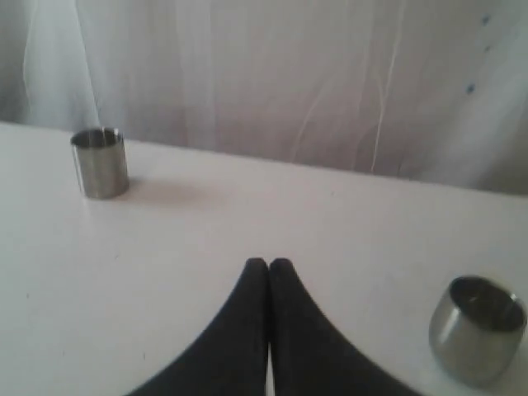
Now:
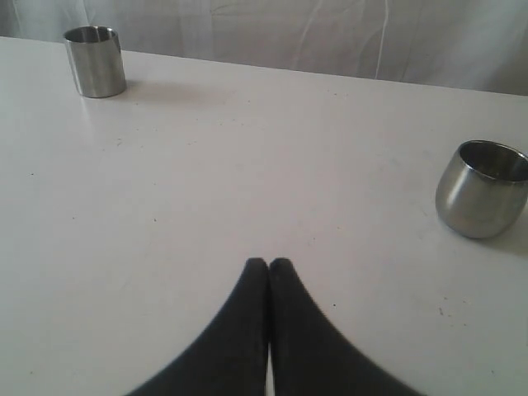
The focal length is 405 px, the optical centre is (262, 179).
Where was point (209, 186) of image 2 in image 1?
[201, 310]
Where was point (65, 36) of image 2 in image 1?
[72, 141]
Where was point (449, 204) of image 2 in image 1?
[441, 343]
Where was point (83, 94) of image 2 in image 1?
[86, 195]
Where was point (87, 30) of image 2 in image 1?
[94, 133]
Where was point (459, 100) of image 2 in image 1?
[455, 198]
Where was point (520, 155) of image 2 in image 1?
[511, 297]
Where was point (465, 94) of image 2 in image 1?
[461, 191]
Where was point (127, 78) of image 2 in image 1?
[130, 176]
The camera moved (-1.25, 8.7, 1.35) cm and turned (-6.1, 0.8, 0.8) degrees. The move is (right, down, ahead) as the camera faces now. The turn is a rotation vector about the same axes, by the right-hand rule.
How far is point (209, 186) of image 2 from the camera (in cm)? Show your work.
Match in image 1: (201, 310)
Lens distortion: small
With the camera's turn undone = (201, 310) rotated by (6.1, -0.8, -0.8) degrees = (198, 265)
Shift in y = 265 - 186 = 79 px
Pixels from centre = 265 - 179 = 86 px
Depth = (focal length * move down - pixels from centre * move ahead) / shift = (405 * 8.7 - 86 * 1.35) / 79 = (3523.5 - 116.1) / 79 = 3407.4 / 79 = 43.1 cm
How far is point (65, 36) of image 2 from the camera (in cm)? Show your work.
Match in image 1: (72, 141)
Lens distortion: small
With the camera's turn undone = (72, 141) rotated by (6.1, -0.8, -0.8) degrees = (61, 99)
Shift in y = 99 - 36 = 63 px
Pixels from centre = 99 - 179 = -80 px
Depth = (focal length * move down - pixels from centre * move ahead) / shift = (405 * 8.7 - (-80) * 1.35) / 63 = (3523.5 - (-108)) / 63 = 3631.5 / 63 = 57.6 cm
